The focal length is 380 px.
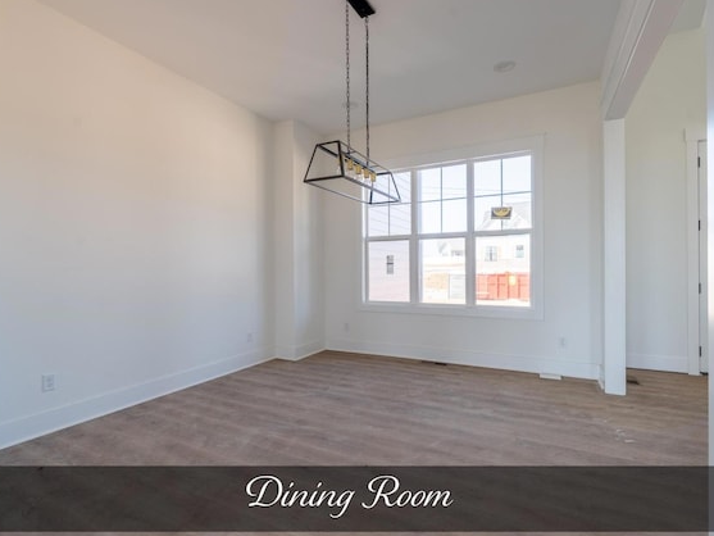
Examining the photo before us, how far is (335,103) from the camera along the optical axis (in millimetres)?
4531

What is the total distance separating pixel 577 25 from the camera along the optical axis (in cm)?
313

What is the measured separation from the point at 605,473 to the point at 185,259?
3.86 metres

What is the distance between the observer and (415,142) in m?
5.05

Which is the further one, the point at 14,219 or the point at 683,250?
the point at 683,250

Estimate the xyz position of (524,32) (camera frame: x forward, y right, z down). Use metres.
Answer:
(3.22, 1.41, -1.98)

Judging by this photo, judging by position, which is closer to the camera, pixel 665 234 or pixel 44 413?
pixel 44 413

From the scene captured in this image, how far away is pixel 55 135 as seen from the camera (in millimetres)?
2861

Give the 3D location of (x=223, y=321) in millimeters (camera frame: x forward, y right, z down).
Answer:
(4365, -1544, 617)

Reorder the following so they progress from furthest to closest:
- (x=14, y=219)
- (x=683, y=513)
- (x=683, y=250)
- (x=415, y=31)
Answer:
(x=683, y=250) > (x=415, y=31) > (x=14, y=219) > (x=683, y=513)

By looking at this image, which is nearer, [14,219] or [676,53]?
[14,219]

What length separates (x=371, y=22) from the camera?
304 centimetres

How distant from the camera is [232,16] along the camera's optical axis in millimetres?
2935

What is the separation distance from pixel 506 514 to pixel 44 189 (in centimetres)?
367

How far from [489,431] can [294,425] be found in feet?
4.80

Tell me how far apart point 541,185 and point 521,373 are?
2.15 metres

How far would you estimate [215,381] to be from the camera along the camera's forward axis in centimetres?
405

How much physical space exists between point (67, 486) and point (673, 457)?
143 inches

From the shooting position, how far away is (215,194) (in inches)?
169

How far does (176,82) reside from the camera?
12.4ft

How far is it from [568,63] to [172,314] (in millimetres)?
4596

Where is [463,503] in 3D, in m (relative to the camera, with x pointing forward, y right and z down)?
(1.97, 0.55, 1.22)

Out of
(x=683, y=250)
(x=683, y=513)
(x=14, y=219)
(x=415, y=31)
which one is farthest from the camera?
(x=683, y=250)
